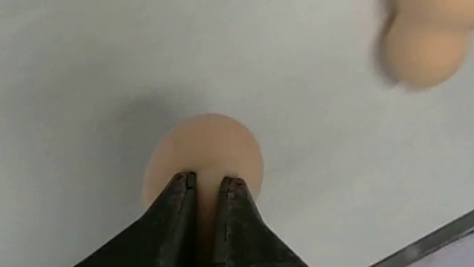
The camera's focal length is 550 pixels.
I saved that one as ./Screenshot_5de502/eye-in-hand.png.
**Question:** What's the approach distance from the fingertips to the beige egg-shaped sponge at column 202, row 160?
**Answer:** 0.2 inches

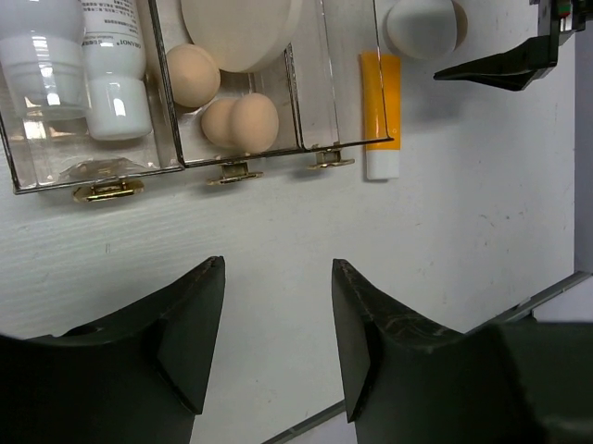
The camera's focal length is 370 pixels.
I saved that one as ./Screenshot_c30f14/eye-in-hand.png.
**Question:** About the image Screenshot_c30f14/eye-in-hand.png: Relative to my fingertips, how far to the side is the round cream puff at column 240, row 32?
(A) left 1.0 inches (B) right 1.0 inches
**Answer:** A

